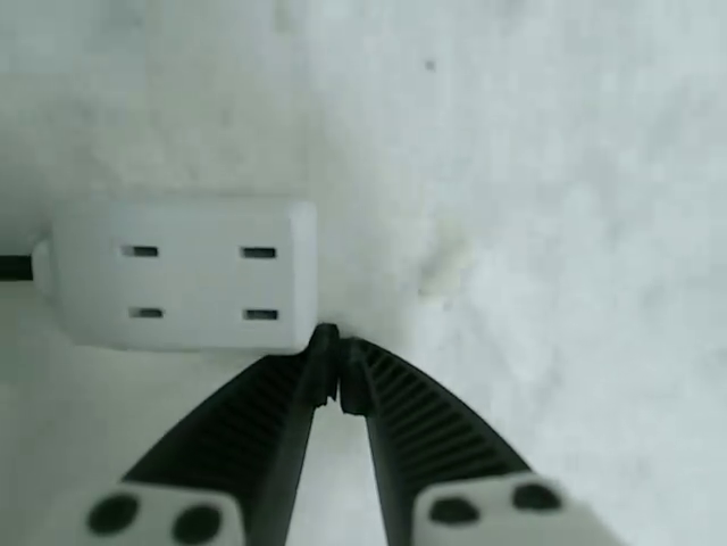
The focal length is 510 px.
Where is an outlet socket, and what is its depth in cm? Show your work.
Position in the image: (183, 279)
Edge pixels: (33, 274), (317, 274)
Apparent span = 317 - 33 = 284 px
Physical span ≈ 6.8 cm
Depth = focal length * physical span / apparent span = 510 * 6.8 / 284 = 12.2 cm
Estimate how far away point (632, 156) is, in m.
0.114
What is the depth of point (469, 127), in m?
0.116
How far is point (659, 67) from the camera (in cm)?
10.9
